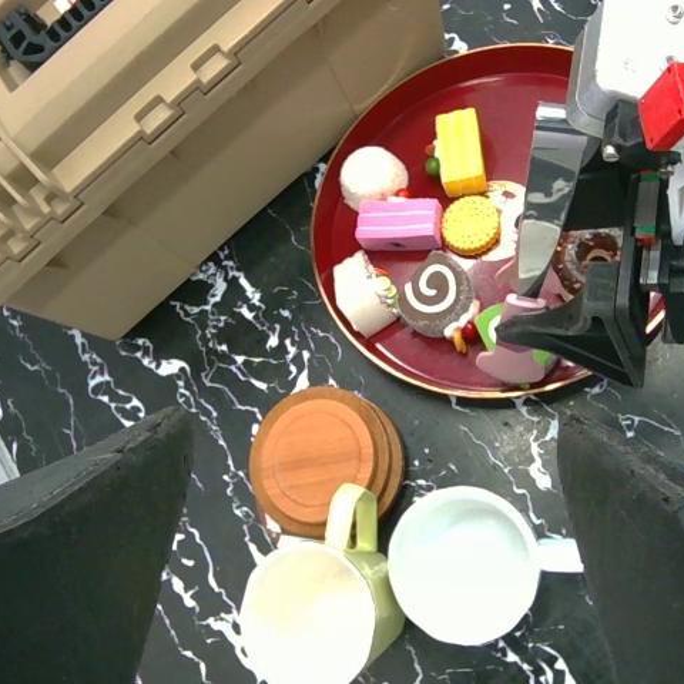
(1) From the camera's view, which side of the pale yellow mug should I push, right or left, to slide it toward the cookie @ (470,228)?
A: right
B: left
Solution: B
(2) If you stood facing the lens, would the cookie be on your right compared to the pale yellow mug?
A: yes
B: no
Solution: B
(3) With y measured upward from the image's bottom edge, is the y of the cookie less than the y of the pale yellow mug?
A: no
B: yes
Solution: A
